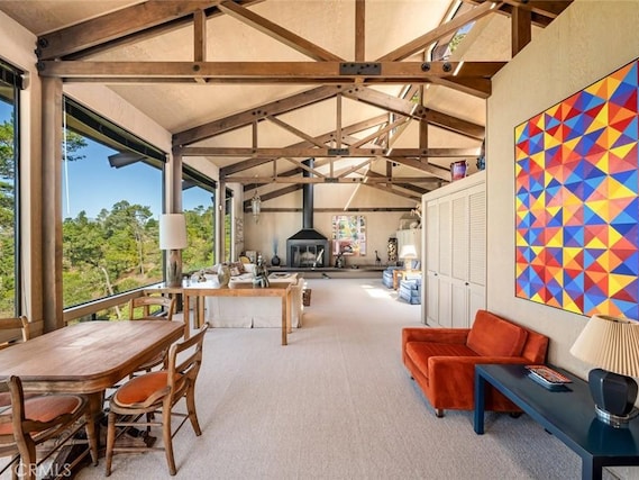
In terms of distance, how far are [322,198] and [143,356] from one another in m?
9.62

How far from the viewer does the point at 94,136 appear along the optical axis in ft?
11.5

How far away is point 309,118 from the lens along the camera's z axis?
639 centimetres

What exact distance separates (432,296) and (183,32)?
15.4 feet

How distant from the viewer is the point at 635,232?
5.32 ft

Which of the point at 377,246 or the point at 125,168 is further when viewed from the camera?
the point at 377,246

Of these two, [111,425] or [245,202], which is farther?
[245,202]

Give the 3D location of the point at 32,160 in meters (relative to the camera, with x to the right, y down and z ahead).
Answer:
(-2.56, -0.71, 2.57)

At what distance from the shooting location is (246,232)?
1099 cm

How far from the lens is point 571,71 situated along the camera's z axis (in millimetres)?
2057

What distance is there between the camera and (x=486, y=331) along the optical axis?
106 inches

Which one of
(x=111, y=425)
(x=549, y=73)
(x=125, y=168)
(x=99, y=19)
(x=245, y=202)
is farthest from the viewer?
(x=245, y=202)

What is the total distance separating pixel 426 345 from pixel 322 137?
5784 millimetres

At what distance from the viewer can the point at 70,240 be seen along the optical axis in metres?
3.18

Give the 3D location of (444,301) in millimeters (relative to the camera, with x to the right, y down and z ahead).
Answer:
(1784, 884, 4246)

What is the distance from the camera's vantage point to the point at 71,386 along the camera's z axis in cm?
149

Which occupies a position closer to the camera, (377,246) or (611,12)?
(611,12)

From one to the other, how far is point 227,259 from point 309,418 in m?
6.92

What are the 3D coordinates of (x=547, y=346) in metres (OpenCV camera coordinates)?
(1.72, 0.80, 2.25)

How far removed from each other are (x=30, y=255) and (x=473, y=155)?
708 centimetres

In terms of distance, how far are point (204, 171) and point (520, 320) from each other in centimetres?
651

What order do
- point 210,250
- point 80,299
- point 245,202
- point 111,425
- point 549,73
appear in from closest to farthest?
point 111,425 → point 549,73 → point 80,299 → point 210,250 → point 245,202

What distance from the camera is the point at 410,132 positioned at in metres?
6.59
